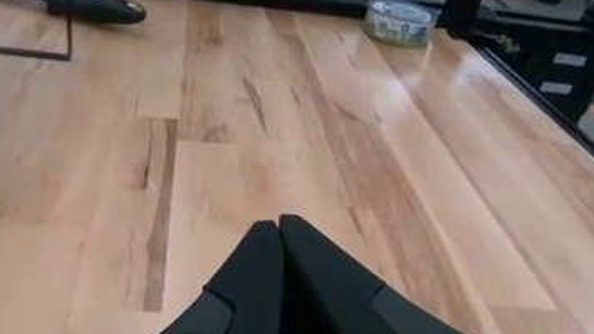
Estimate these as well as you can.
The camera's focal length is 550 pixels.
the point at (x=589, y=284) vs the point at (x=277, y=29) nearer camera: point at (x=589, y=284)
farther object (the point at (x=519, y=237) | the point at (x=116, y=271)): point at (x=519, y=237)
the point at (x=74, y=20) depth estimate (meters): 0.545
foreground pick, the point at (x=408, y=207) vs the point at (x=192, y=47): point at (x=408, y=207)
estimated 3D distance, the point at (x=519, y=237) to the point at (x=74, y=20) (meters): 0.460
